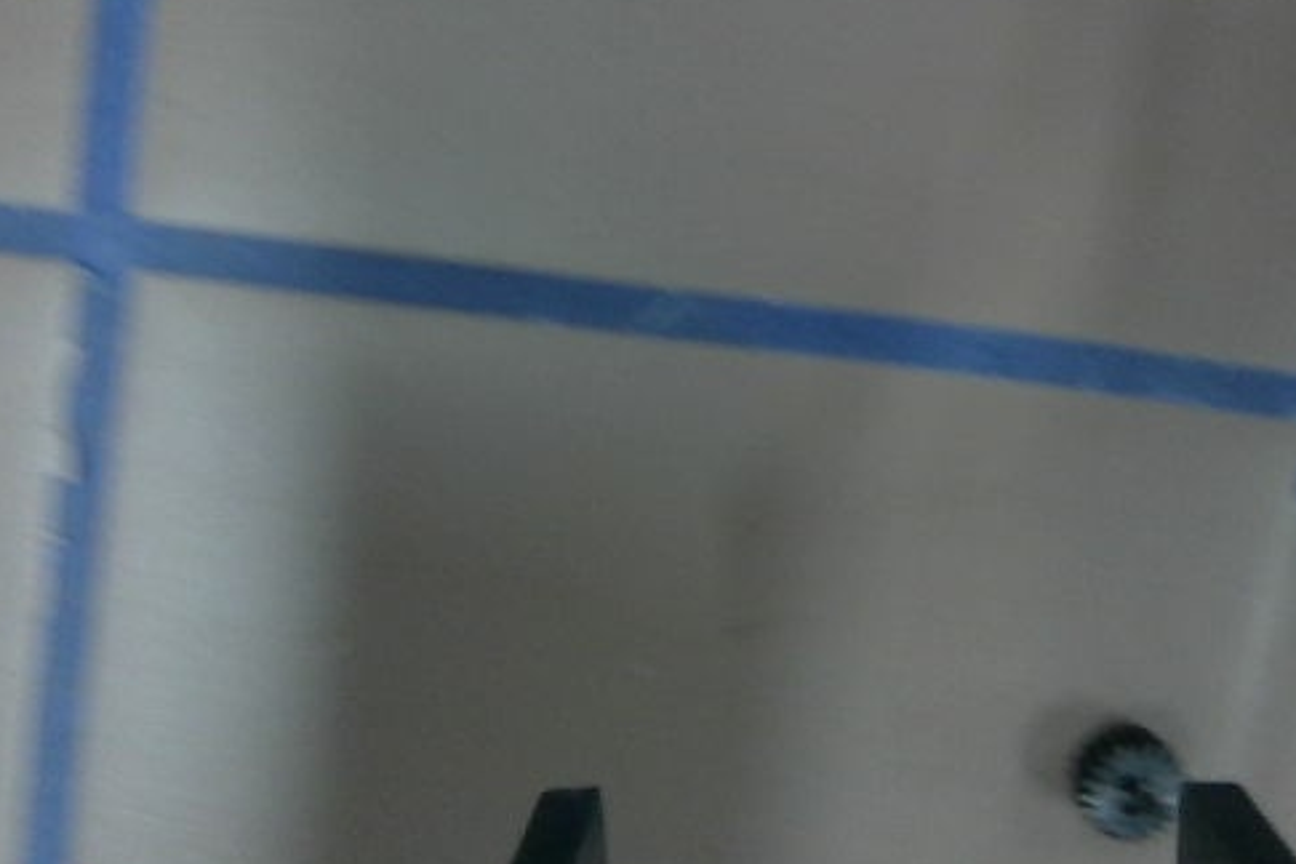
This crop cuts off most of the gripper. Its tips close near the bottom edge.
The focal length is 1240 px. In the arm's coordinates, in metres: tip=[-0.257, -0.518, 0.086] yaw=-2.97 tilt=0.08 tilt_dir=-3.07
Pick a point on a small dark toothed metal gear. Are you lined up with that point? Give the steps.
Small dark toothed metal gear: pixel (1124, 774)
Where the gripper would land: (817, 618)
Gap right in the image ≈ 0.064 m
Gap up in the image ≈ -0.036 m
Image right, in the arm's axes = (cos(yaw), sin(yaw)) = (cos(-2.97), sin(-2.97)) = (-0.985, -0.171)
Image up, in the arm's axes = (-sin(yaw), cos(yaw)) = (0.171, -0.985)
Move = gap right · image right + gap up · image up = 0.064 · (-0.985, -0.171) + (-0.036) · (0.171, -0.985) = (-0.069, 0.025) m
Target = tip + move = (-0.257, -0.518) + (-0.069, 0.025) = (-0.326, -0.493) m
Distance to move = √((-0.069)² + 0.025²) = 0.073 m
Lined up (within 0.02 m)? 0.073 ≥ 0.02, so no
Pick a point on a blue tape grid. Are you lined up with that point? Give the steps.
Blue tape grid: pixel (105, 238)
Where the gripper would land: (817, 618)
Gap right in the image ≈ -0.132 m
Gap up in the image ≈ 0.081 m
Image right, in the arm's axes = (cos(yaw), sin(yaw)) = (cos(-2.97), sin(-2.97)) = (-0.985, -0.171)
Image up, in the arm's axes = (-sin(yaw), cos(yaw)) = (0.171, -0.985)
Move = gap right · image right + gap up · image up = -0.132 · (-0.985, -0.171) + 0.081 · (0.171, -0.985) = (0.144, -0.057) m
Target = tip + move = (-0.257, -0.518) + (0.144, -0.057) = (-0.113, -0.575) m
Distance to move = √(0.144² + (-0.057)²) = 0.155 m
Lined up (within 0.02 m)? 0.155 ≥ 0.02, so no
